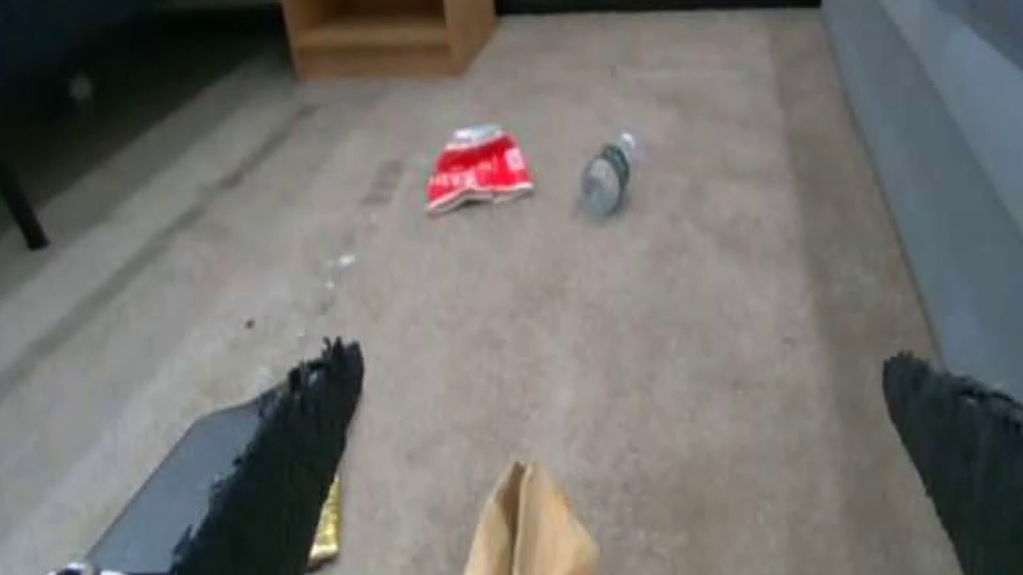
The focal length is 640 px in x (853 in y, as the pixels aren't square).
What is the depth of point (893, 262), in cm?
80.3
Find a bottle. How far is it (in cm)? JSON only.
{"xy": [606, 180], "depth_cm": 91.3}
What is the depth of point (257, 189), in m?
1.08
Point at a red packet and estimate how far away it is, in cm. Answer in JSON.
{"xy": [479, 167], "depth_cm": 99.9}
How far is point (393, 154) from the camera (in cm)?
114.7
